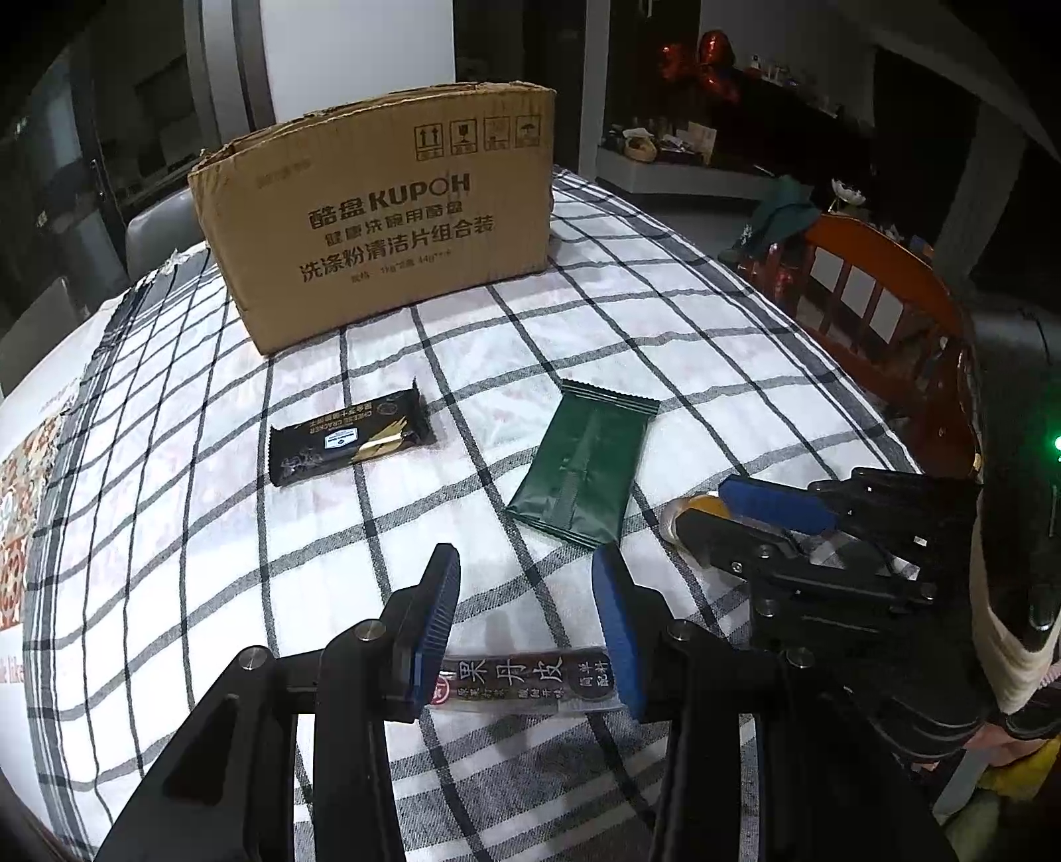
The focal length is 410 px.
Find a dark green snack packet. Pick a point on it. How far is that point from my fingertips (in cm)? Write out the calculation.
Where the fingertips would meet: at (525, 557), depth ≈ 13.1 cm
Dark green snack packet: at (572, 495), depth ≈ 17.6 cm
Ahead = object depth − fingertip depth = 17.6 − 13.1 = 4.5 cm
Right of the fingertips ≈ 2.1 cm
Down from the fingertips ≈ -1.5 cm
Distance = √(ahead² + right² + down²) = √(4.5² + 2.1² + (-1.5)²) = 5.2 cm
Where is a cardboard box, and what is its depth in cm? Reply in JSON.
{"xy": [337, 217], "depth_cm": 19.6}
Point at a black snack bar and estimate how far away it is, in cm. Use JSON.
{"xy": [392, 423], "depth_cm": 19.9}
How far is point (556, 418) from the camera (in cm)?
20.2
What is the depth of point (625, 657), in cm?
7.7
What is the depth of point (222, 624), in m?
0.142
